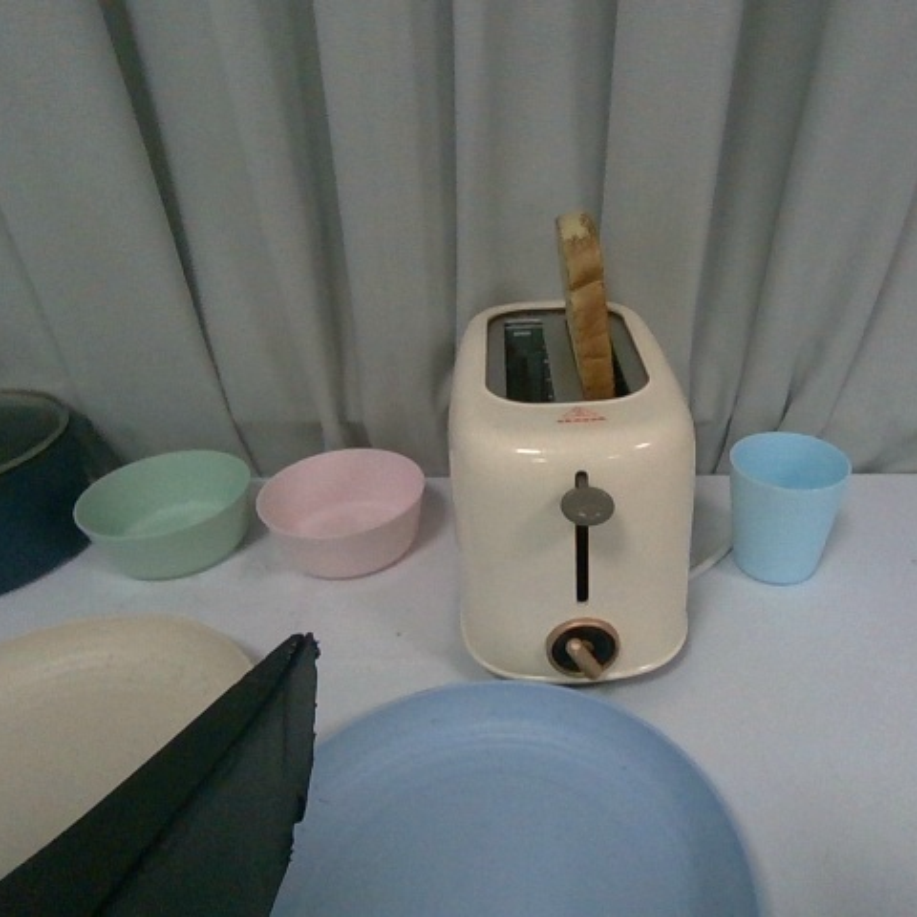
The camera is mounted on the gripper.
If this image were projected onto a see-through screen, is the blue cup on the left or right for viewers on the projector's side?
right
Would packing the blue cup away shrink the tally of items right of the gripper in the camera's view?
yes
